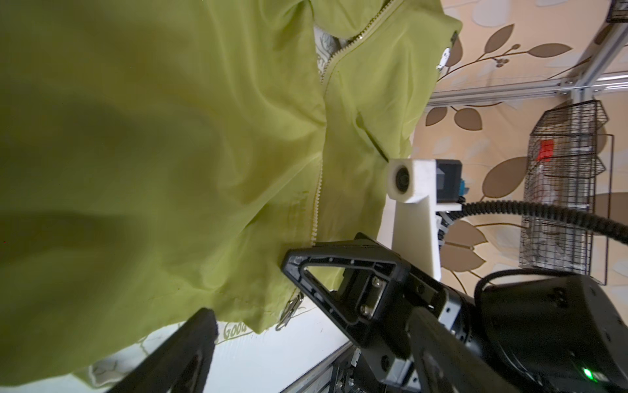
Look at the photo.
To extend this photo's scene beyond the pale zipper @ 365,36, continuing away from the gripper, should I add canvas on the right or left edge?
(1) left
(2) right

2

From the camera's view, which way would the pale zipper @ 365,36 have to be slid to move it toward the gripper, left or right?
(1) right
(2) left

2

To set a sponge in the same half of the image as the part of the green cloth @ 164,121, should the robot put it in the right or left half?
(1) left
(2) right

1

